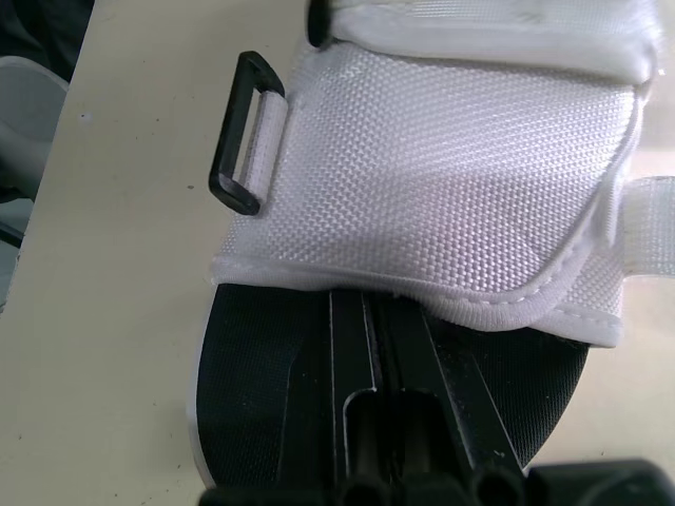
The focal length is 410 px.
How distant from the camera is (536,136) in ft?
0.270

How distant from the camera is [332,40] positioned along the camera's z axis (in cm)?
8.8

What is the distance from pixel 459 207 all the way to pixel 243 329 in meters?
0.055

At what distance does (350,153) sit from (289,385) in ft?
0.152

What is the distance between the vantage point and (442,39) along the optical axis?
0.083m

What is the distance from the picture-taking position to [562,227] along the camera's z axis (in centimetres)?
7.9

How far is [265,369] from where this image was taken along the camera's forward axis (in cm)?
9.6

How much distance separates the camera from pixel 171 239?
0.156 metres

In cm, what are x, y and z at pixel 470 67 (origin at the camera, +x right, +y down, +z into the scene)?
(2.7, -3.9, 8.5)

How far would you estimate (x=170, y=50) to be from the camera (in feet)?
0.594

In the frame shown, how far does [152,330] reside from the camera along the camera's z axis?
145mm

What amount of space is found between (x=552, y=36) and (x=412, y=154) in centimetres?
3.8

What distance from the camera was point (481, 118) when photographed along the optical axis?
0.271 ft

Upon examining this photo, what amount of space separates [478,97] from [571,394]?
2.83 inches

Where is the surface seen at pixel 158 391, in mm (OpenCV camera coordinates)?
(-61, 46, 139)

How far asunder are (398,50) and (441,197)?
0.033 meters

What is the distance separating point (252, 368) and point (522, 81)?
0.282ft

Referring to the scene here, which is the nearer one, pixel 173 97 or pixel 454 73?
pixel 454 73

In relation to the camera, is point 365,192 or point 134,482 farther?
point 134,482

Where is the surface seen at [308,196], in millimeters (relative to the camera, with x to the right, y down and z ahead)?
(-6, -12, 83)

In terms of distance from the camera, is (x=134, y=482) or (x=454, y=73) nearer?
(x=454, y=73)
